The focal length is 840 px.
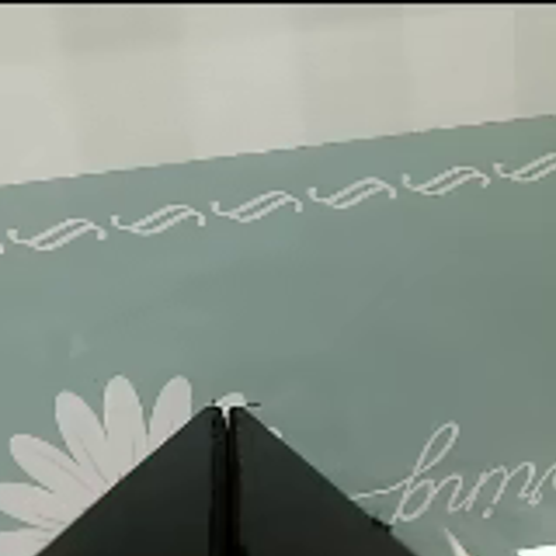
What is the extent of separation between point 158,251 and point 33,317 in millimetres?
48

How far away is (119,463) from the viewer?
0.295 metres

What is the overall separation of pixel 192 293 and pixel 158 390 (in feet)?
0.121

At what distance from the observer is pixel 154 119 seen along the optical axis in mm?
279

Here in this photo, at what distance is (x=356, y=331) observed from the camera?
0.999 feet

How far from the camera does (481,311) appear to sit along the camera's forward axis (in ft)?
1.025

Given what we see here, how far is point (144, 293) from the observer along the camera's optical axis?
0.943 ft

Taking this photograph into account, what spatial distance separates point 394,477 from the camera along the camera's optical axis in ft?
1.037

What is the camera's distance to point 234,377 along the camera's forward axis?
0.979 ft

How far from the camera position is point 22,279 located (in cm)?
27.9

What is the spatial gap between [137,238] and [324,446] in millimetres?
103

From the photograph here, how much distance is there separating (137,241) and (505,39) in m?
0.146

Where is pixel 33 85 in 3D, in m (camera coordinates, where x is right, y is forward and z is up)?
(-0.080, 0.270, 0.063)

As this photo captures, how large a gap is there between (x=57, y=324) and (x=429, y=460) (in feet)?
0.484

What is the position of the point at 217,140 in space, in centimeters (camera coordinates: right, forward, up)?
(-2.1, 28.4, 4.7)

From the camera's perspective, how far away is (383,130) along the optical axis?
295mm

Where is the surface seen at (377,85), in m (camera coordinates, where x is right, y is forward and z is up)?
(0.034, 0.292, 0.066)

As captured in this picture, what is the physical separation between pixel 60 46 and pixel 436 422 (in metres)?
0.189
